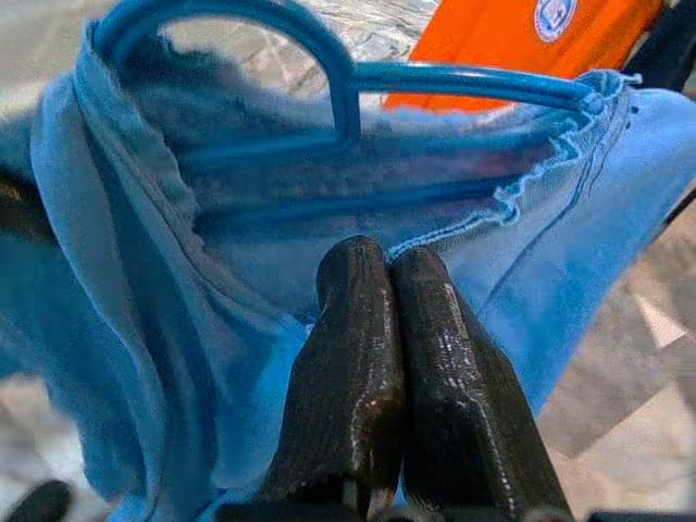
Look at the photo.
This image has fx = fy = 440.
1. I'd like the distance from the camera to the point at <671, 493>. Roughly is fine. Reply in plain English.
From the lens, the point at <671, 493> is about 81cm away.
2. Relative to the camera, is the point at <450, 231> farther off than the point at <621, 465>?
Nope
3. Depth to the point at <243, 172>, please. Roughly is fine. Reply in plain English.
Along the camera's viewing axis, the point at <243, 172> is 15cm out.
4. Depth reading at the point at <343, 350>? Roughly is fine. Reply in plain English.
Seen from the camera, the point at <343, 350> lies at a depth of 6cm.
